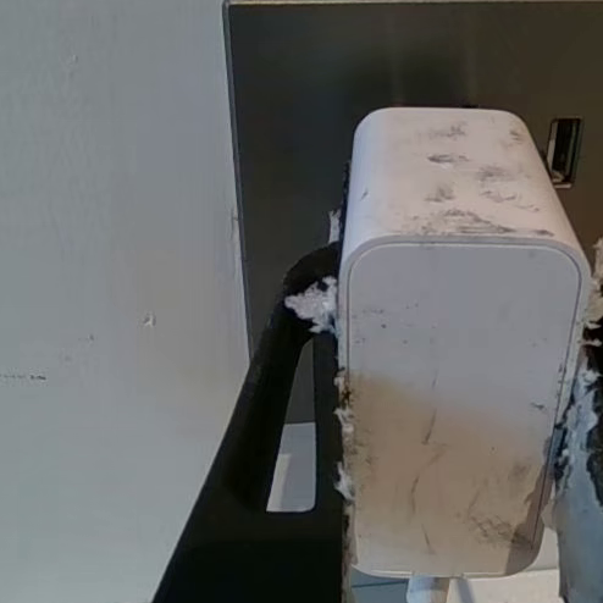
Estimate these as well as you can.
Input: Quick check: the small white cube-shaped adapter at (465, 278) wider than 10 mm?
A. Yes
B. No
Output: A. Yes
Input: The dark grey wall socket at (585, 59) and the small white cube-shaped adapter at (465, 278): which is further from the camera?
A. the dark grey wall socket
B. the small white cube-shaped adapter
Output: A. the dark grey wall socket
